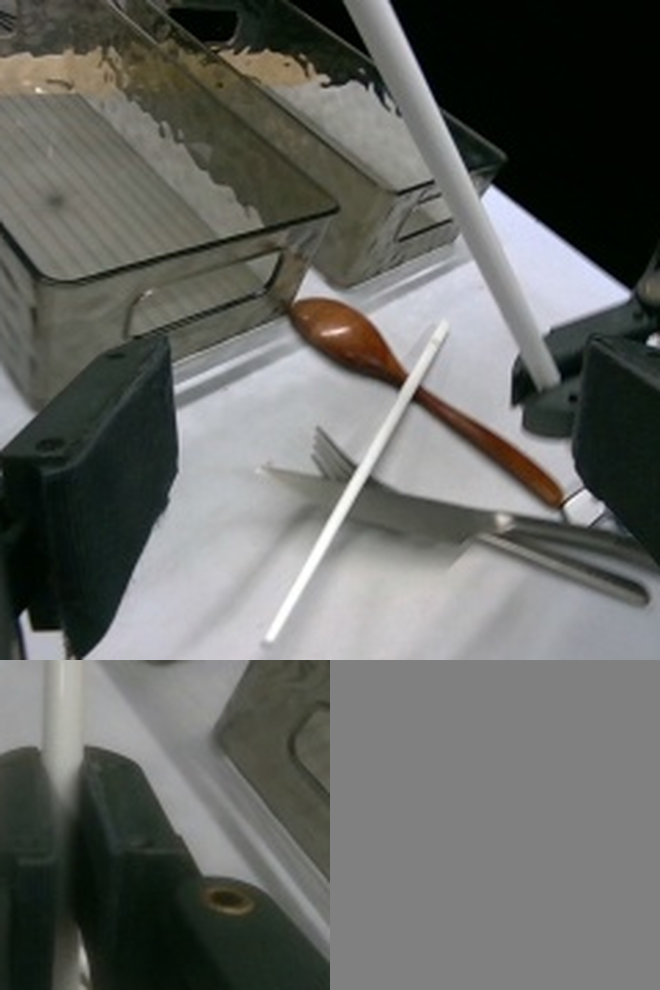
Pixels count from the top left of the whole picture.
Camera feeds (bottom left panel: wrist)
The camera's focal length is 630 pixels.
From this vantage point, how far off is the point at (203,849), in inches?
10.2 in

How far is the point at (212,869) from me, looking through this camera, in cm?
25.5 cm

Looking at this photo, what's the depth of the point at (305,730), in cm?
23.9 cm

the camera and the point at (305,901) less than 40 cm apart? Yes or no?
yes

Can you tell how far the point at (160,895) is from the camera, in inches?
2.9 in

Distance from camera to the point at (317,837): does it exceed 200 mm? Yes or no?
yes

